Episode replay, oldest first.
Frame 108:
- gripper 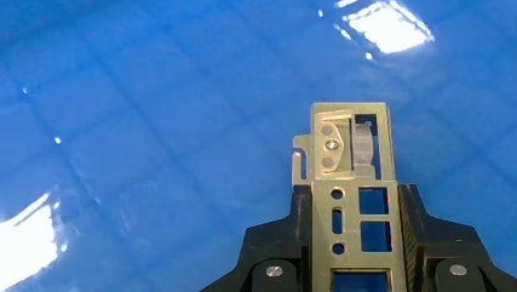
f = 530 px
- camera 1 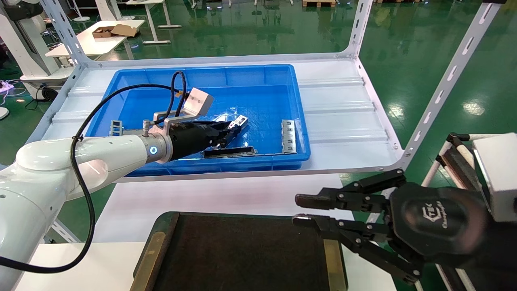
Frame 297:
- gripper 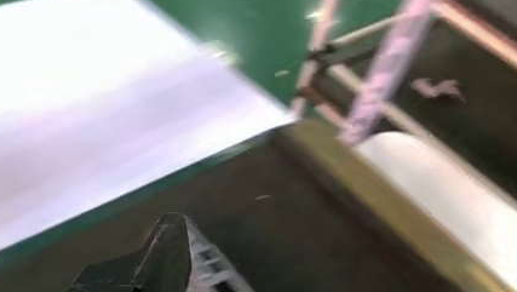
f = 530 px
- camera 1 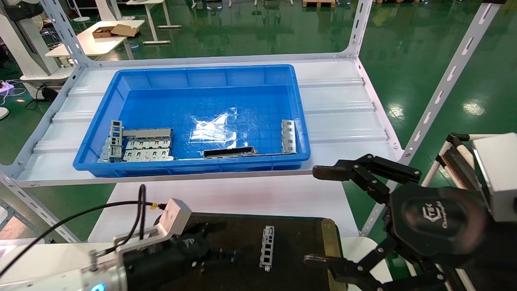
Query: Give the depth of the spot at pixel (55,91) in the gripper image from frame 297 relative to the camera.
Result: That's 658 mm.
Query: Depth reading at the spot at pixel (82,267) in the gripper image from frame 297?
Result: The camera is 383 mm from the spot at pixel (82,267) in the gripper image from frame 297.
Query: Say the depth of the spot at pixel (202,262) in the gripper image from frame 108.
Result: Looks like 199 mm.
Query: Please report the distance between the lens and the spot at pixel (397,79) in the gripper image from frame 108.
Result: Depth: 250 mm.
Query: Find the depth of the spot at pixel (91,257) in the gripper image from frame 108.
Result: About 204 mm from the camera.
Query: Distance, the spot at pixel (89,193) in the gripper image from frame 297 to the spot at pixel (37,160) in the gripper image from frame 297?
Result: I'd say 65 mm.
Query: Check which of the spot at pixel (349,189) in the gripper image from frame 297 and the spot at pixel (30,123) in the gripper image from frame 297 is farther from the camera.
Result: The spot at pixel (30,123) in the gripper image from frame 297.
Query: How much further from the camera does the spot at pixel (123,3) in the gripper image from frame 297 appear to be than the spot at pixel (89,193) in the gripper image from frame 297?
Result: Close to 244 mm.
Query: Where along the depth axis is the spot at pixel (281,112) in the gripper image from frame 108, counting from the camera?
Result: Close to 242 mm.
